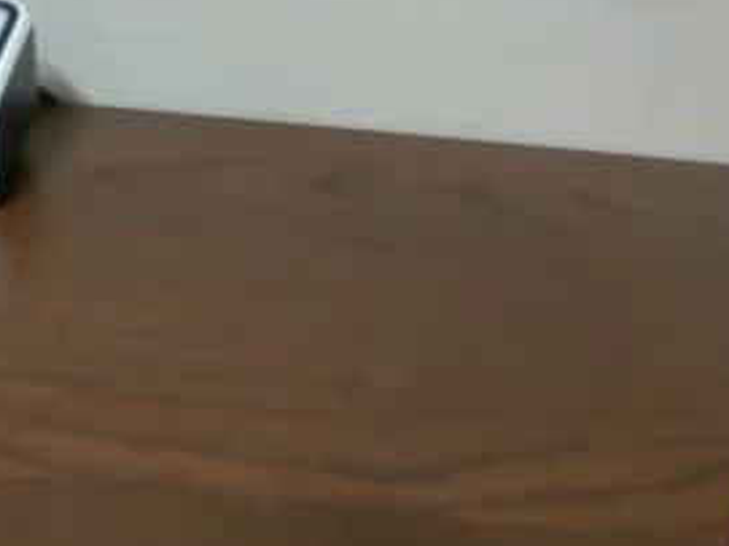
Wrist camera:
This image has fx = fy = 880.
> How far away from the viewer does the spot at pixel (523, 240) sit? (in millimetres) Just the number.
512
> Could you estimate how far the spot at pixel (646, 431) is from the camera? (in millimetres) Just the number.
383
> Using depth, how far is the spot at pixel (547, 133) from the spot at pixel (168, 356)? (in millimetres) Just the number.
342
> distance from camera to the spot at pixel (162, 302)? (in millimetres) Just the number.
418
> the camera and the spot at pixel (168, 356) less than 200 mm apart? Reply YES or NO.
NO.
